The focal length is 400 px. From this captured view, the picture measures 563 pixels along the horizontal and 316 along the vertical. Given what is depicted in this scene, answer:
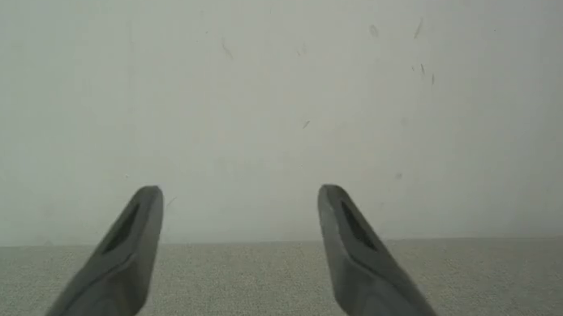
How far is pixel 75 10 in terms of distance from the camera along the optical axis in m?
0.481

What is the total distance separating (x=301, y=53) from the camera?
1.774ft

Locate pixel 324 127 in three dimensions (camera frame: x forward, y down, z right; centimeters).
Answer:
(58.4, -4.4, 6.1)

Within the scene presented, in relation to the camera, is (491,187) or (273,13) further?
(491,187)

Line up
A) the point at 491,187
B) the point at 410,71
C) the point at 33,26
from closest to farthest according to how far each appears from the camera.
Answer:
1. the point at 33,26
2. the point at 410,71
3. the point at 491,187

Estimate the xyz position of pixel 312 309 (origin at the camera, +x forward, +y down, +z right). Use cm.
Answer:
(36.2, 13.4, 2.7)

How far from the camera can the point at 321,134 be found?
587 millimetres

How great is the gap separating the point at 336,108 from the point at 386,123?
80 mm

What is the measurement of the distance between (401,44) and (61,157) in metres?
0.501

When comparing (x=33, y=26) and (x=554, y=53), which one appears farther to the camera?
(x=554, y=53)

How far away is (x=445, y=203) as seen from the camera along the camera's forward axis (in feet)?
2.164

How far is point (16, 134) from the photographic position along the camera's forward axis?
525 millimetres

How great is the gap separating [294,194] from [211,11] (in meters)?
0.290

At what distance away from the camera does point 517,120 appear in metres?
0.623

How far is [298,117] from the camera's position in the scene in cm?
57.3

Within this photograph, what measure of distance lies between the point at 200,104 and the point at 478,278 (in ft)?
1.283

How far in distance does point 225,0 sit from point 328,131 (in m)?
0.232

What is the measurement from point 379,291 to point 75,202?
59.3cm

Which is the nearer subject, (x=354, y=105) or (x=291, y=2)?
(x=291, y=2)

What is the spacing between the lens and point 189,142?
56.3 centimetres

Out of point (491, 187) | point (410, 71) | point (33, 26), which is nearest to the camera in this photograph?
point (33, 26)

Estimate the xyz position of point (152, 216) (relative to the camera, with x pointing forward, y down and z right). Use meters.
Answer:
(0.092, 0.014, -0.030)

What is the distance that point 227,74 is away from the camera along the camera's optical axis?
0.537 m
